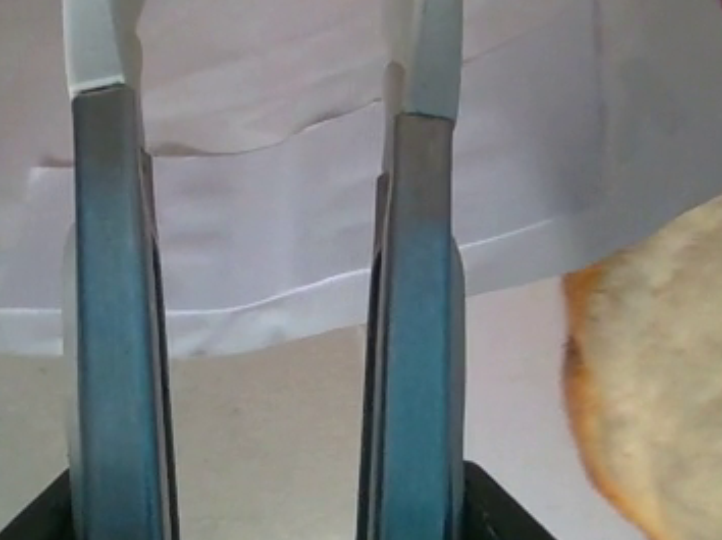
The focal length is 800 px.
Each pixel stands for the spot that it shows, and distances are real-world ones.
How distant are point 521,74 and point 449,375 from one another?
0.171 metres

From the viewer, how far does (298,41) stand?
26.8cm

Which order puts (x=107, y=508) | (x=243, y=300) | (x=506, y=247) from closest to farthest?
(x=107, y=508) → (x=506, y=247) → (x=243, y=300)

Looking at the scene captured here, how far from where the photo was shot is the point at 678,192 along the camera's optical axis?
0.187m

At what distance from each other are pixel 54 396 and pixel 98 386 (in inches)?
10.86

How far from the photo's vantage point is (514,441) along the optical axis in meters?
0.255

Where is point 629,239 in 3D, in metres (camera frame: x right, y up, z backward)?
(0.062, 0.007, -0.194)

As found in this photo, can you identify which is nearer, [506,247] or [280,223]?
[506,247]

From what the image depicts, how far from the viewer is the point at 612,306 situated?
7.59 inches

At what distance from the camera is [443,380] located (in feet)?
0.270

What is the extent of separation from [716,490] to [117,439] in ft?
0.511

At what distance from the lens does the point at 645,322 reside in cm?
18.9

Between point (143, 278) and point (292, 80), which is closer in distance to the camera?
point (143, 278)

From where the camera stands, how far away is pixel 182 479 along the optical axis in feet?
1.002

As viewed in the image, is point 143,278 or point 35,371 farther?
point 35,371

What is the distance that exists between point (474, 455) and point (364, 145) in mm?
106

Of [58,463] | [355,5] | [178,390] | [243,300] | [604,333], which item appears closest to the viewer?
[604,333]

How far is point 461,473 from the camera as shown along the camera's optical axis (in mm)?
85

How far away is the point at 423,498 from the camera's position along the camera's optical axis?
80mm

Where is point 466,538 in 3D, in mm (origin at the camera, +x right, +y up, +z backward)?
(10, -27, -82)

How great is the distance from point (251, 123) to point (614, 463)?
0.157m

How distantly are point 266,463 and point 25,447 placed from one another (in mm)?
119

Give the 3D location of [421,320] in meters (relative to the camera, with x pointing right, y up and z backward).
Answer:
(0.006, -0.005, -0.083)
